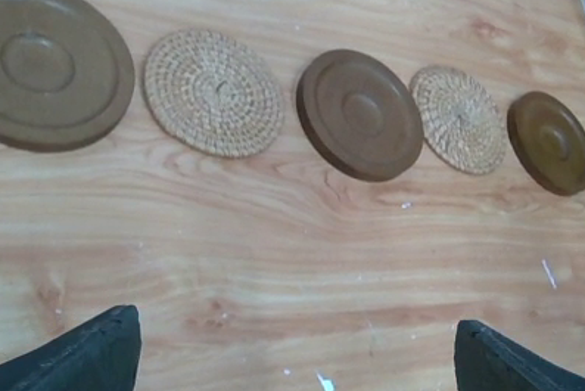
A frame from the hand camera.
Q1. Tell me if the woven coaster at (211, 90) would slide into a 2 in opening without touching the sides. Write 1 for yes and 0 for no.
A1. 0

Q2. Which of the dark coaster at (31, 65) or the woven coaster at (211, 90) is the shorter distance from the camera?
A2. The dark coaster.

Q3. I need the actual distance from the woven coaster at (211, 90) to the brown ringed coaster at (548, 139), not the on-screen one. [inches]
A3. Around 13.7 in.

Q4. What is the depth value of the brown ringed coaster at (548, 139) (inches)?
A4. Around 21.9 in.

